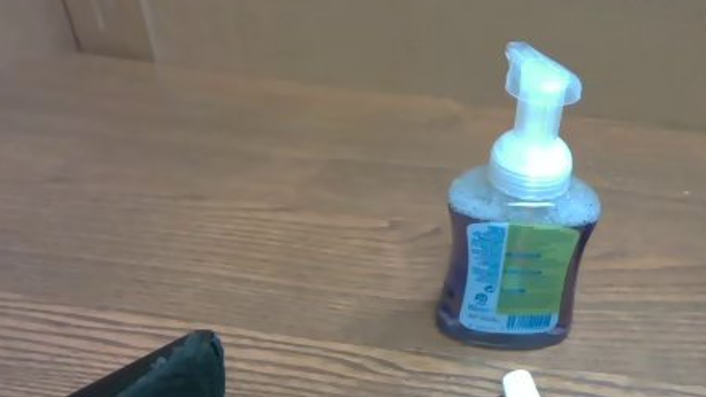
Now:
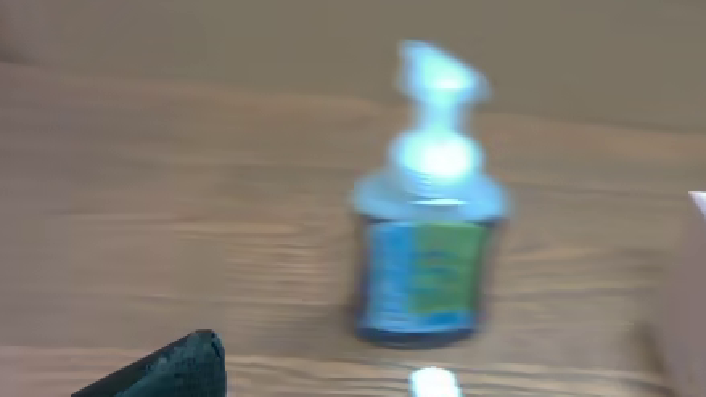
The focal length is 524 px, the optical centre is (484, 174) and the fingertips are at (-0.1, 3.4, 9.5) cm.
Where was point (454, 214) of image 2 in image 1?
[548, 217]
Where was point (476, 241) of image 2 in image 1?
[569, 246]
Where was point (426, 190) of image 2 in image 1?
[522, 191]
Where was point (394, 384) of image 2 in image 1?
[480, 383]
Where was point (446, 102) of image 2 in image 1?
[545, 104]
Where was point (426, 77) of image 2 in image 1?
[527, 79]
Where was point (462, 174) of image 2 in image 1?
[558, 177]
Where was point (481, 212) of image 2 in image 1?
[575, 217]
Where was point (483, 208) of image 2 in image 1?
[577, 212]
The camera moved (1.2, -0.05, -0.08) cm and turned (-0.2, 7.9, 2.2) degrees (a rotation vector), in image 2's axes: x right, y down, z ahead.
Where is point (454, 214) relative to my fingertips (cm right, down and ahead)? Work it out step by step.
Same point in image 1: (548, 217)
Lens distortion: small
Without the rotation = (548, 217) rotated by (0.2, -7.9, -2.2) degrees = (477, 214)
Disparity in x = 477 - 454 = 23 px
Pixels from centre = 477 - 484 = -7 px
Depth = (focal length * move right - pixels from centre * move ahead) / disparity = (524 * 1.2 - (-7) * (-0.08)) / 23 = (628.8 - 0.56) / 23 = 628.24 / 23 = 27.3 cm
Right of the camera = (x - centre x) * depth / focal length = (454 - 484) * 27.3 / 524 = -1.6 cm
Down from the camera = (y - centre y) * depth / focal length = (214 - 174) * 27.3 / 524 = 2.1 cm
Offset = (right, down, depth) - fingertips = (-1.6, 2.1, 27.3) - (-0.1, 3.4, 9.5) = (-1.5, -1.3, 17.8) cm
Between the fingers? no
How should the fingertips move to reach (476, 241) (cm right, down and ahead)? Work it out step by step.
Same point in image 1: (569, 246)
Lens distortion: small
Without the rotation = (569, 246) rotated by (0.2, -7.9, -2.2) degrees = (499, 241)
Disparity in x = 499 - 476 = 23 px
Pixels from centre = 499 - 484 = 15 px
Depth = (focal length * move right - pixels from centre * move ahead) / disparity = (524 * 1.2 - 15 * (-0.08)) / 23 = (628.8 - (-1.2)) / 23 = 630 / 23 = 27.4 cm
Right of the camera = (x - centre x) * depth / focal length = (476 - 484) * 27.4 / 524 = -0.4 cm
Down from the camera = (y - centre y) * depth / focal length = (241 - 174) * 27.4 / 524 = 3.5 cm
Offset = (right, down, depth) - fingertips = (-0.4, 3.5, 27.4) - (-0.1, 3.4, 9.5) = (-0.3, 0.1, 17.9) cm
Between the fingers? no
